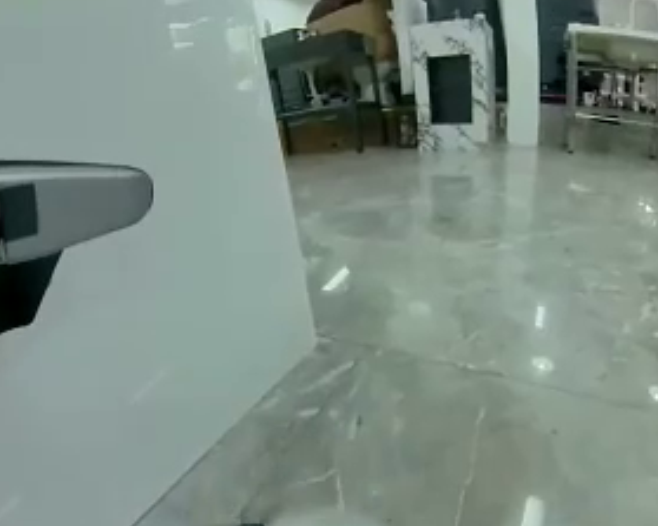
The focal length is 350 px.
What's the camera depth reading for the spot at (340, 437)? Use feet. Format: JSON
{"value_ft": 1.1}
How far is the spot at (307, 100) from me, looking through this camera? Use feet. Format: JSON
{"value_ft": 10.6}
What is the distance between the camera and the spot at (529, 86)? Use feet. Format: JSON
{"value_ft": 7.5}
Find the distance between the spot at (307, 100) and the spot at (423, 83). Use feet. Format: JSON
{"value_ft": 4.1}
